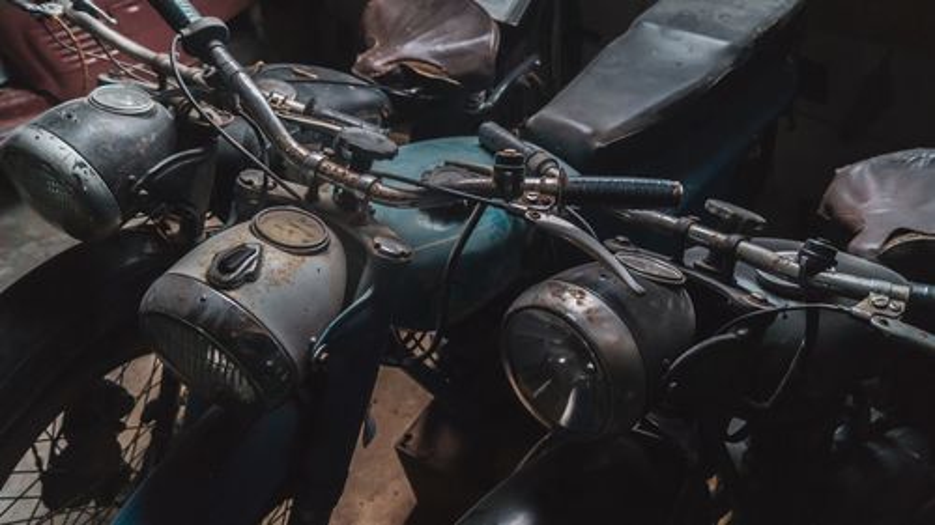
the round headlight located at (247, 307) ↔ the black handlebar grip located at (623, 191) distance ... 0.42 m
distance camera to the black handlebar grip located at (623, 191) ... 1.31 m
the headlight glass located at (556, 372) camera range ... 1.28 m
the round headlight located at (247, 307) range from camera ... 1.19 m
measured depth of the brake lever located at (584, 245) ... 1.23 m
the spot at (369, 98) camera depth ... 1.86 m
